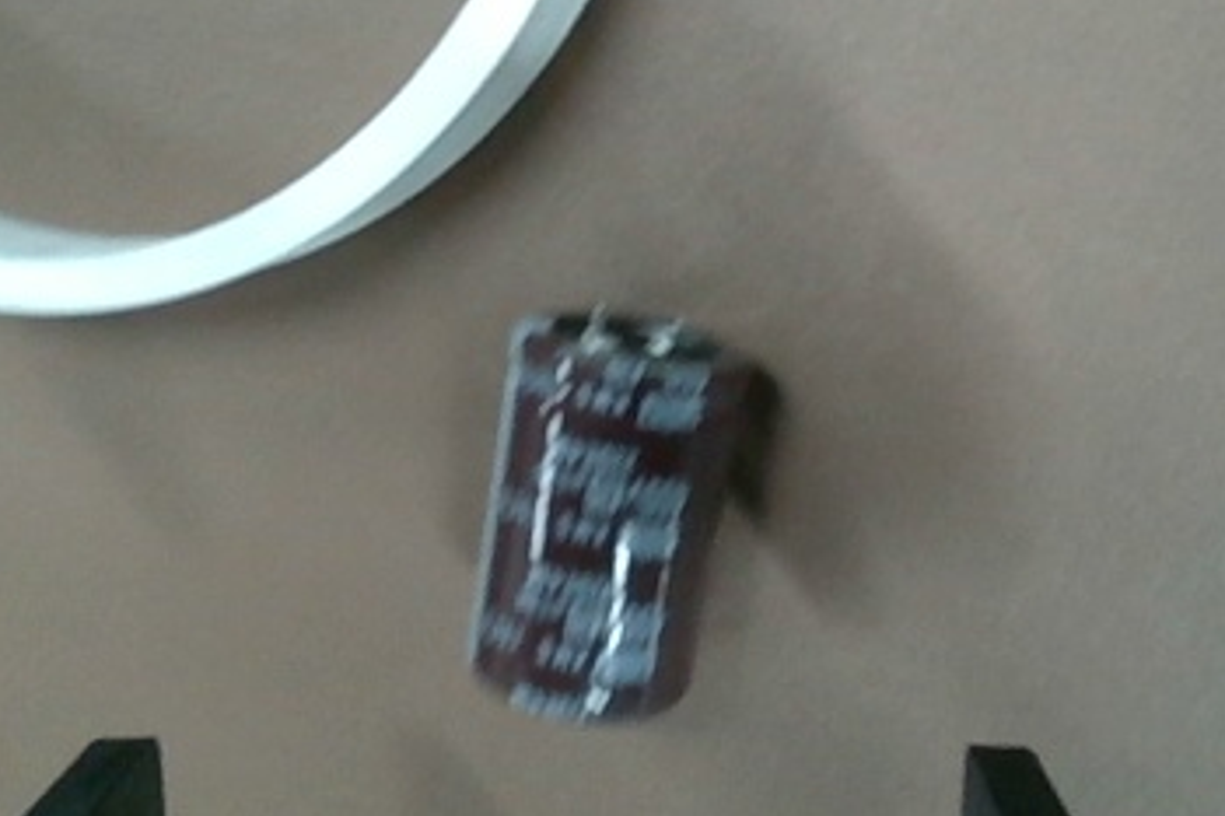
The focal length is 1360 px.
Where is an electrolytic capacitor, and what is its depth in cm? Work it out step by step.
Position in the image: (624, 411)
Opposite edges: (492, 503), (713, 535)
Apparent size = sqrt((713 - 492)^2 + (535 - 503)^2) = 223 px
Actual size: about 2.8 cm
Distance = focal length * actual size / apparent size = 1360 * 2.8 / 223 = 17.1 cm
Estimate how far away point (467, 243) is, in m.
0.189
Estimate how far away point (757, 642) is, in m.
0.191
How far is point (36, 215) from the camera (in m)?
0.201
